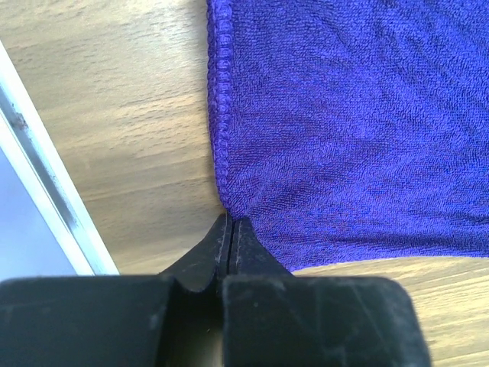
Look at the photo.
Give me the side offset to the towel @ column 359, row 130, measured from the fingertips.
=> Roughly 5.5 cm to the right for the towel @ column 359, row 130.
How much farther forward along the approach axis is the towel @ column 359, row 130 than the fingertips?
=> About 2.0 cm, forward only.
